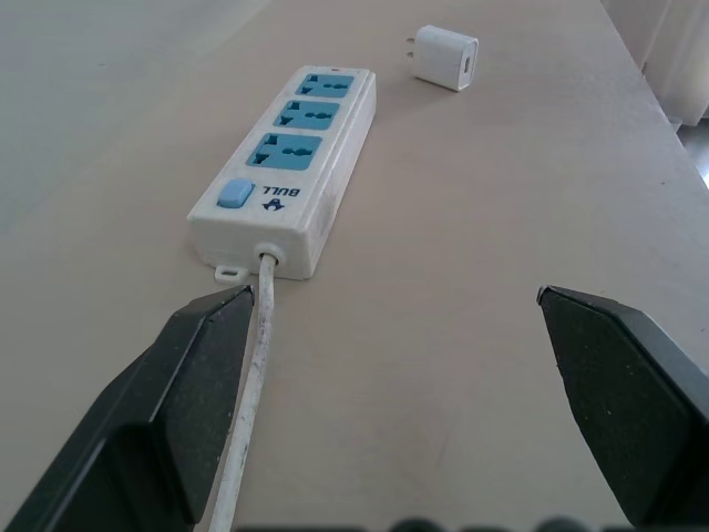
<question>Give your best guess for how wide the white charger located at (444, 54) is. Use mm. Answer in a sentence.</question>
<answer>The breadth of the white charger located at (444, 54) is about 48 millimetres.</answer>
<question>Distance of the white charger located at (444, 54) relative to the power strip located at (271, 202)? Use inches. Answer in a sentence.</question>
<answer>The power strip located at (271, 202) and the white charger located at (444, 54) sit about 9 inches from each other.</answer>
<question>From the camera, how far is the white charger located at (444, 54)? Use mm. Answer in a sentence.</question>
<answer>From the lens, the white charger located at (444, 54) is about 329 millimetres away.</answer>
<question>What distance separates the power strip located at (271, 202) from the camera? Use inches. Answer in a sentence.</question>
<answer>The distance between the lens and the power strip located at (271, 202) is 8 inches.</answer>
